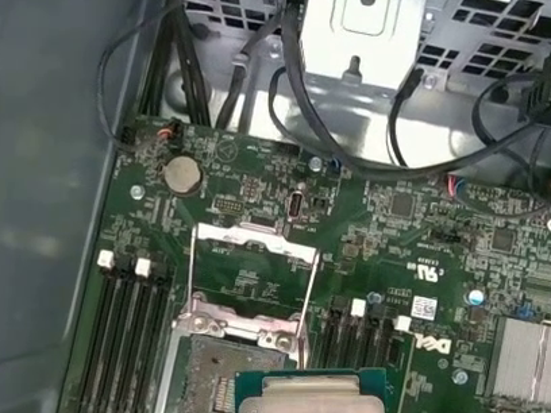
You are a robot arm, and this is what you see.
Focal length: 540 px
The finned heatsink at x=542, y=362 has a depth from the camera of 10.8 in.
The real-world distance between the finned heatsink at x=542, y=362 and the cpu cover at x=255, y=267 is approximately 6.3 in.
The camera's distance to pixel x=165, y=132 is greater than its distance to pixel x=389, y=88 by 2.6 in.
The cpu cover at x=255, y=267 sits 11.6 in from the camera.
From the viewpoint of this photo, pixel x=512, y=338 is 10.9 in away.
